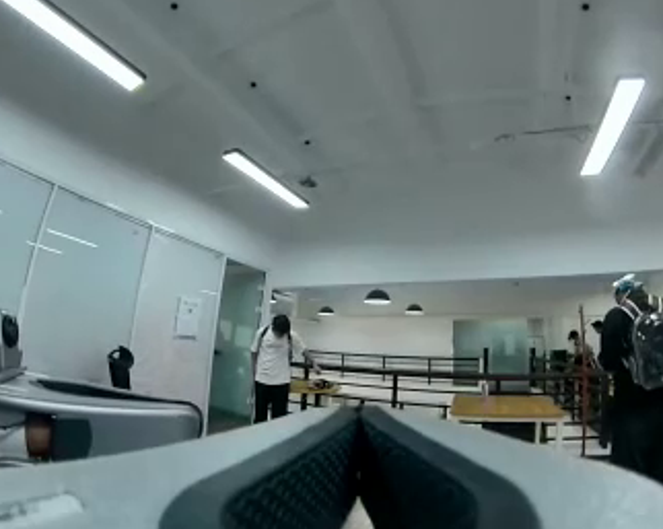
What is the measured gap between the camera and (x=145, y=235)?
307.8 cm

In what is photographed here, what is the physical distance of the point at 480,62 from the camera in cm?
224.2

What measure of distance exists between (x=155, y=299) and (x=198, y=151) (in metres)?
1.862

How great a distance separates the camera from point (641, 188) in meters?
2.806

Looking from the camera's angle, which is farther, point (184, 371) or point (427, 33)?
point (184, 371)

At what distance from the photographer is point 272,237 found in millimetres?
4886

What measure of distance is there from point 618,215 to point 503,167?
5.363 feet

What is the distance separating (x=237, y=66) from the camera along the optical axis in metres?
2.613

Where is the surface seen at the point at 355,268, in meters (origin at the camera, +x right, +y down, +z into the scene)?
(0.336, 0.061, 4.411)

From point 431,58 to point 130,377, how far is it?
165.05 inches

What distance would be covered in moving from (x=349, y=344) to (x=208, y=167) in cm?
501.2

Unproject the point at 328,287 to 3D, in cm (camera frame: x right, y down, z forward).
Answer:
(-4.8, 33.7, 459.2)

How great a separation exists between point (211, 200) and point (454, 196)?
3.223 m

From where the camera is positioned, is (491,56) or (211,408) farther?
(211,408)

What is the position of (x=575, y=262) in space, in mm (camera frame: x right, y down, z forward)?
(2940, -1, 3117)

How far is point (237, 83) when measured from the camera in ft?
9.204

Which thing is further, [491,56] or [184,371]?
[184,371]

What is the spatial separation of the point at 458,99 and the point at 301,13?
1695mm

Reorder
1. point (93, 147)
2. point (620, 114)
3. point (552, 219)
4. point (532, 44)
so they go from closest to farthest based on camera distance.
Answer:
point (620, 114) → point (532, 44) → point (93, 147) → point (552, 219)

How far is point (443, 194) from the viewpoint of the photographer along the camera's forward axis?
4.015 metres

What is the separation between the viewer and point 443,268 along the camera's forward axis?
3860mm

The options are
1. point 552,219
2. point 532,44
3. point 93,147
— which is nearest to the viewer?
point 532,44

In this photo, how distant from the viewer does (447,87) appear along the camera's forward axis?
8.506ft
